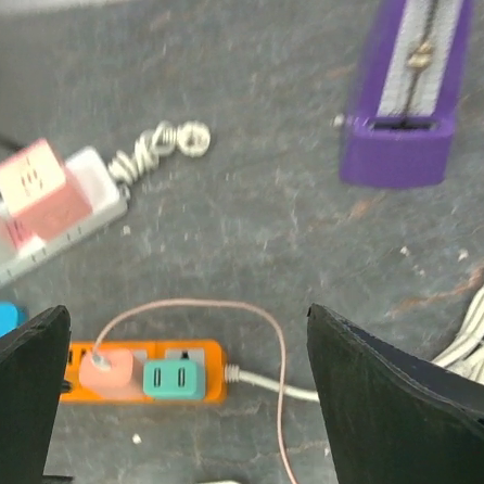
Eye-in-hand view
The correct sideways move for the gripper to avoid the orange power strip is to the right.
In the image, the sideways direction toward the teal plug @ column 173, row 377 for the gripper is left.
